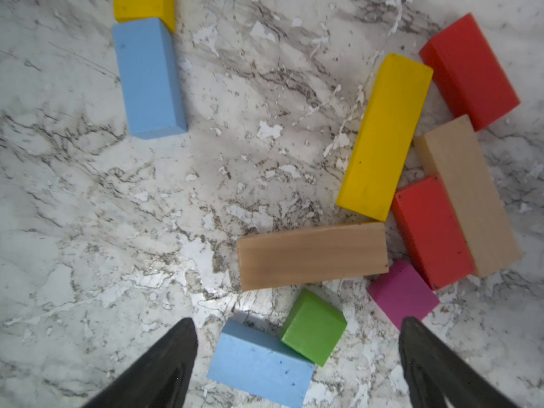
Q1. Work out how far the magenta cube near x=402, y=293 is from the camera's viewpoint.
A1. 0.133 m

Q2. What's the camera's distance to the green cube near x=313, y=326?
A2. 0.137 m

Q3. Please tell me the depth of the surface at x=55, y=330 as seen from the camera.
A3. 0.165 m

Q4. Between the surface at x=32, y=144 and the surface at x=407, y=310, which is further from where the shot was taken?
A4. the surface at x=32, y=144

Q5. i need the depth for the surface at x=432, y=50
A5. 0.131 m

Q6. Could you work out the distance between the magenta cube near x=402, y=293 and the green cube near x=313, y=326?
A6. 0.057 m

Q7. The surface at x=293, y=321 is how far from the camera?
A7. 0.138 m

